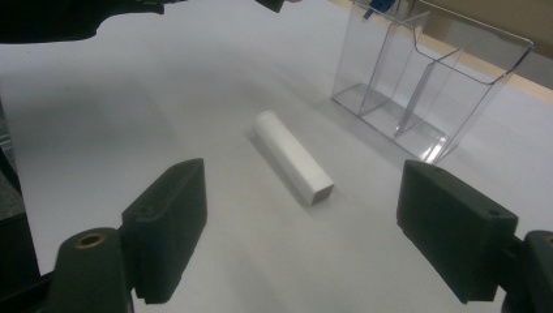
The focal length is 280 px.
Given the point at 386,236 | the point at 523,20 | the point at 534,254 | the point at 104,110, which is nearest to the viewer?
the point at 534,254

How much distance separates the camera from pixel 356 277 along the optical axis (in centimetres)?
18.1

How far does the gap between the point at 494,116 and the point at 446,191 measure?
12.58 inches

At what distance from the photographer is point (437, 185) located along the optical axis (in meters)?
0.074

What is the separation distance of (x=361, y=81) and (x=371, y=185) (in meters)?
0.101

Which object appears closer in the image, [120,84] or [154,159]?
[154,159]

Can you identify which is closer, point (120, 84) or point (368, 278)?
point (368, 278)

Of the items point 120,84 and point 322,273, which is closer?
point 322,273

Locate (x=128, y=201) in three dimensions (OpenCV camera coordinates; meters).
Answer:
(-0.108, 0.033, 0.206)

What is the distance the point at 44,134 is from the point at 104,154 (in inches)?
2.44

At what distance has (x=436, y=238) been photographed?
7.6 centimetres

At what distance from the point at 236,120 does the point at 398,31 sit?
0.518ft

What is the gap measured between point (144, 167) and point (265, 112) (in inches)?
4.32

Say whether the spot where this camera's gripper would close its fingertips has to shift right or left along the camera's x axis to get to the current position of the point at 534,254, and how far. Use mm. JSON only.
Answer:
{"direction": "right", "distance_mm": 42}

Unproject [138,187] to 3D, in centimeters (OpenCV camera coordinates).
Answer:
(-10.4, 2.3, 21.5)

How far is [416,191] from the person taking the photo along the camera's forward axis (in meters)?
0.082

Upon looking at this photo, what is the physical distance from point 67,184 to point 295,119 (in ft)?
0.656

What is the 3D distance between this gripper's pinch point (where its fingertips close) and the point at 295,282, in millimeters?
96

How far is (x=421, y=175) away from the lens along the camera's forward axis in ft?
0.259

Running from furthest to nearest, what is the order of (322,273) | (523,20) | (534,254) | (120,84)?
(523,20)
(120,84)
(322,273)
(534,254)

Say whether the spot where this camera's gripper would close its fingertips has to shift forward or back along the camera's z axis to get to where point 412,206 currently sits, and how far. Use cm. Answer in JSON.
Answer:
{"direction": "back", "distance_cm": 2.8}

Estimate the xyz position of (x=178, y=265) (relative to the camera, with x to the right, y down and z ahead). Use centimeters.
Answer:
(-2.6, 2.8, 7.4)

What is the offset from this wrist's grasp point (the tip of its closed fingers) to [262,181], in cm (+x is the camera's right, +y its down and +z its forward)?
(-1.9, 1.4, 11.6)

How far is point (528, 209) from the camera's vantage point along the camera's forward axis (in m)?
0.229

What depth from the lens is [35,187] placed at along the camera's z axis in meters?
0.209

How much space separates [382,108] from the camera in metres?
0.262

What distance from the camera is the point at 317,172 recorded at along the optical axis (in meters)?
0.211
